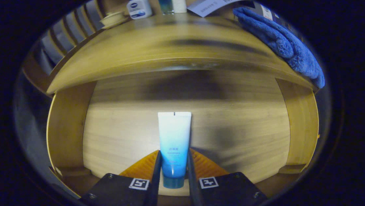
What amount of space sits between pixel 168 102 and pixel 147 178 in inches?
6.50

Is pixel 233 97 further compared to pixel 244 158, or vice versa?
pixel 233 97

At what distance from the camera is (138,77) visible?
24.3 cm

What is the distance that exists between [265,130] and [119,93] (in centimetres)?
35.4

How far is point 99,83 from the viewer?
0.793 ft

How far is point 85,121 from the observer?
0.628 ft

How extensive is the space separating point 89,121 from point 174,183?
25.2cm

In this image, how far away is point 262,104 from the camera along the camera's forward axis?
210 mm

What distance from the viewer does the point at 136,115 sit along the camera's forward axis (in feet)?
0.657

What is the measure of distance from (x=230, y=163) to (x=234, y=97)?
0.157m

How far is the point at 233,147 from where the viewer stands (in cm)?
17.2

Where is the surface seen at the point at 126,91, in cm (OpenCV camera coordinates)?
(-13.1, -3.4, 22.6)

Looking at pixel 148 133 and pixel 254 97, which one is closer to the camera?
pixel 148 133

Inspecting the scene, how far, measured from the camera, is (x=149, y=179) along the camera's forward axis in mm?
62

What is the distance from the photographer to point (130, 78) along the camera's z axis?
24.2 cm

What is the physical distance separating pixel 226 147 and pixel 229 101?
0.105 metres

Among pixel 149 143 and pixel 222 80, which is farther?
pixel 222 80

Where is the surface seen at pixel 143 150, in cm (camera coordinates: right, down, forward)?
(-7.1, 9.9, 17.1)

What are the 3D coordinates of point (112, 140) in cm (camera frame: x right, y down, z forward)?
(-14.3, 8.6, 17.7)

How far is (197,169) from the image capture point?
82mm

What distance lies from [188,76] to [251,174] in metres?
0.290
